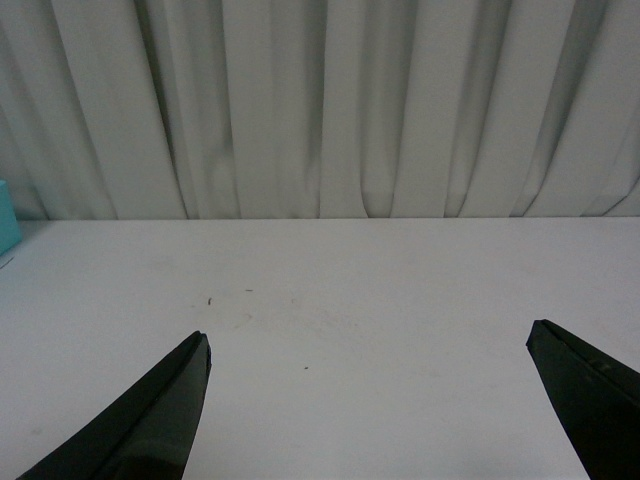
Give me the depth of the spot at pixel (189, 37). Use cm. around 51.4 cm
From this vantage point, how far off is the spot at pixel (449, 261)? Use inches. around 23.8 in
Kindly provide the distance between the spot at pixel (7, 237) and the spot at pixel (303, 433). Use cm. around 56.1 cm
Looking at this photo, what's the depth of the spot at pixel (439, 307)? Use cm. around 50.6 cm
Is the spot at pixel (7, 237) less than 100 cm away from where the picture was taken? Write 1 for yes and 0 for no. 1
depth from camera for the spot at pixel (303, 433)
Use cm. around 35.8 cm
